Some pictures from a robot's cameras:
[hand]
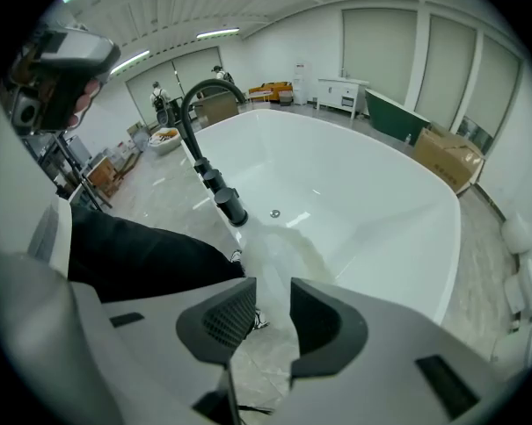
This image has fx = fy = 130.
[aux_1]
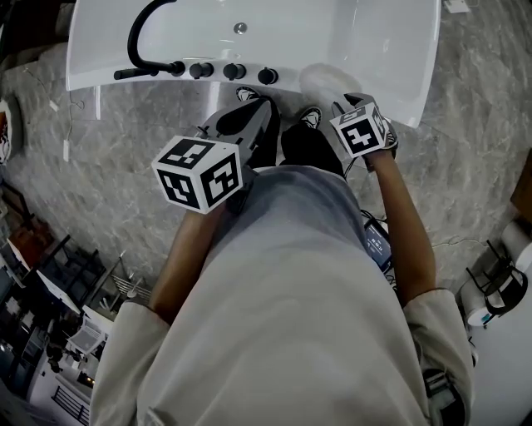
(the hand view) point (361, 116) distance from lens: 2.129 m.
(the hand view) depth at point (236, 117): 0.933 m.
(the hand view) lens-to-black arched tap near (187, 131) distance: 0.358 m.
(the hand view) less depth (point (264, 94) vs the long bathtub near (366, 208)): The long bathtub near (366, 208).
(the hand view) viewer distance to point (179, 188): 1.387 m.
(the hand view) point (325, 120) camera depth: 2.161 m.
